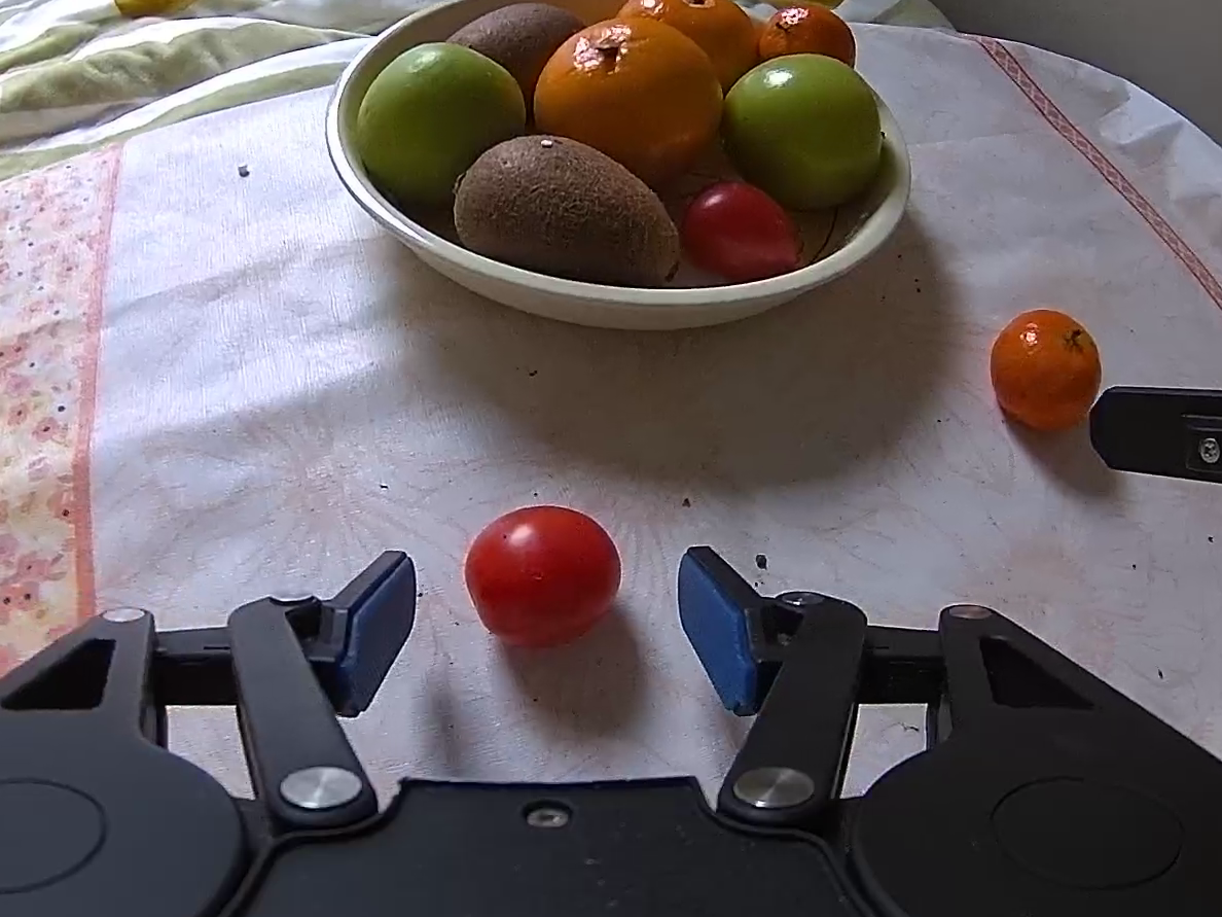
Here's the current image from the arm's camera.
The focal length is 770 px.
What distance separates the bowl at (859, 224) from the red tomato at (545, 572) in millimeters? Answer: 154 millimetres
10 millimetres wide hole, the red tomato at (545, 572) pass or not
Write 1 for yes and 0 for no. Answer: 0
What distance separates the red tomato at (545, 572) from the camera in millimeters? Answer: 137 millimetres
